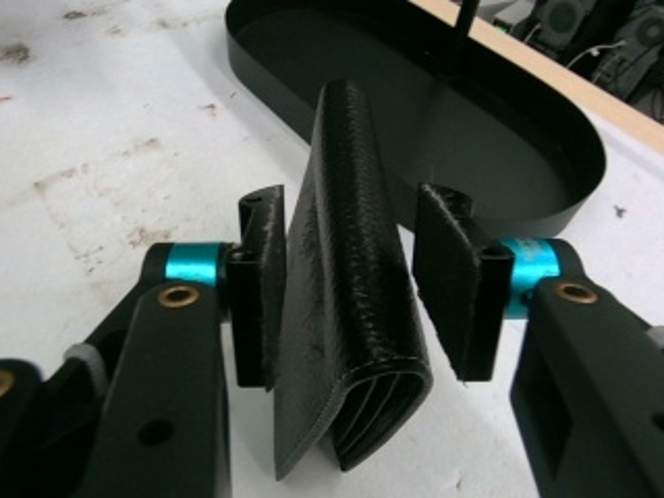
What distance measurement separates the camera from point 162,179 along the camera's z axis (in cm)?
26.1

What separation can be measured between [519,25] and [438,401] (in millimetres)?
1591

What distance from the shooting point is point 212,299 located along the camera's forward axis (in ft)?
0.247

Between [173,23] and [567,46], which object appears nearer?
[173,23]

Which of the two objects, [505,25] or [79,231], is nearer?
[79,231]

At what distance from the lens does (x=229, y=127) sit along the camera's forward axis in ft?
0.972

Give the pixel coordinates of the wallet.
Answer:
(343,258)

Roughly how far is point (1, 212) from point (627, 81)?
1713 mm

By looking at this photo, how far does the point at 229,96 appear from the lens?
31.7 centimetres

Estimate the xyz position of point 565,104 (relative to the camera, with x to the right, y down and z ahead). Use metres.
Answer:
(0.152, -0.094, 0.300)

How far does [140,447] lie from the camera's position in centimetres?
4.8

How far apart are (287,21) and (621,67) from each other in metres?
1.460

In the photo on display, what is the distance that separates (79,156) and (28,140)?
3.7 centimetres

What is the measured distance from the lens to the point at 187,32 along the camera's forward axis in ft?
1.192

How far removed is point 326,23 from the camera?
387 millimetres

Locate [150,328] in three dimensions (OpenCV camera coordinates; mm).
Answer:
(-27, 12, 67)

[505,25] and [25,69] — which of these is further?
[505,25]

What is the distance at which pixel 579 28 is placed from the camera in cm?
132.2
